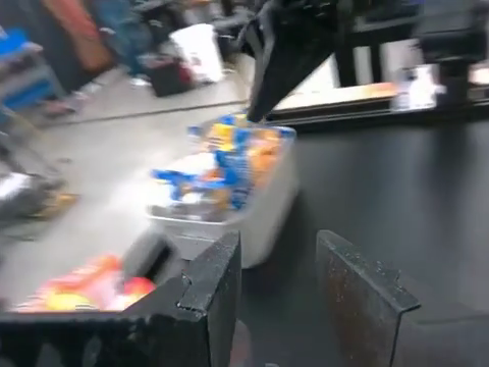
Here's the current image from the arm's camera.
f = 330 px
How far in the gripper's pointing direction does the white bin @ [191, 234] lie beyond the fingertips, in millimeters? 231 mm
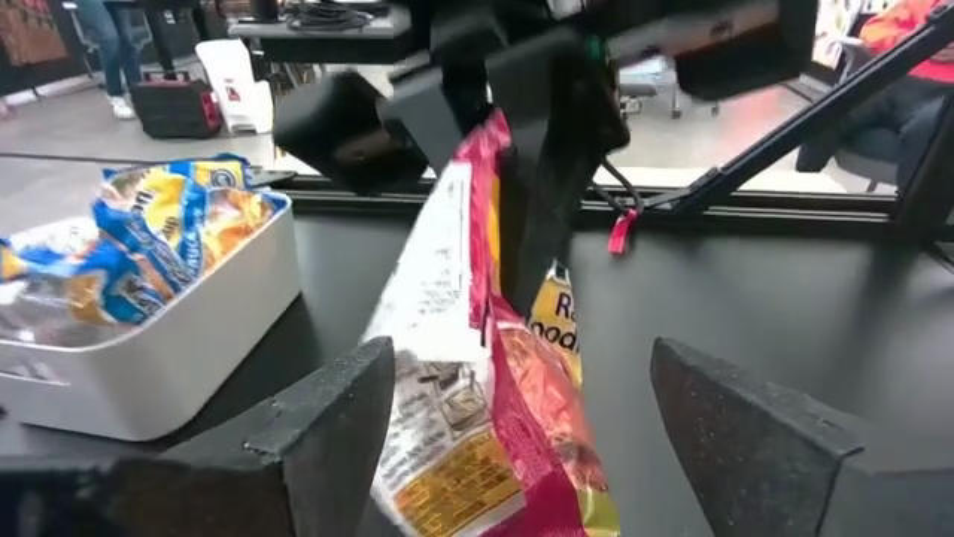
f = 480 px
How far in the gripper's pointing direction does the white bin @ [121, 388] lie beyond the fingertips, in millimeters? 126 mm
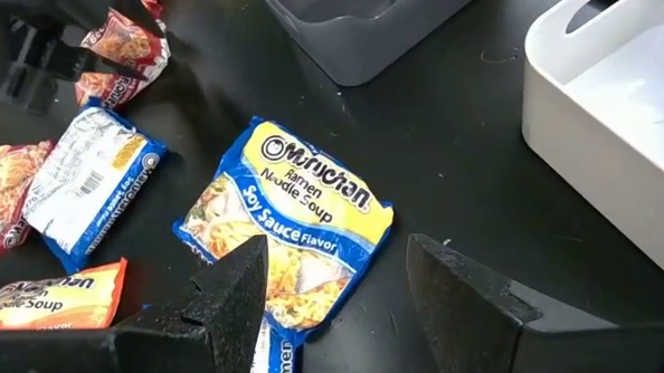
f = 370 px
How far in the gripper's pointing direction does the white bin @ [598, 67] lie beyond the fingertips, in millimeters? 151 mm
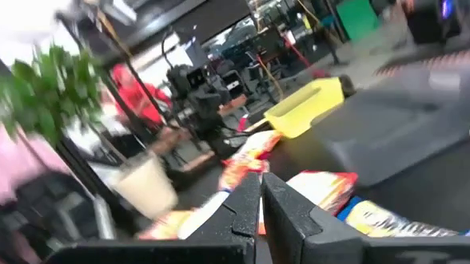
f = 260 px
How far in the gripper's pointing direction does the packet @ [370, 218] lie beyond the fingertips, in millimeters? 118 mm
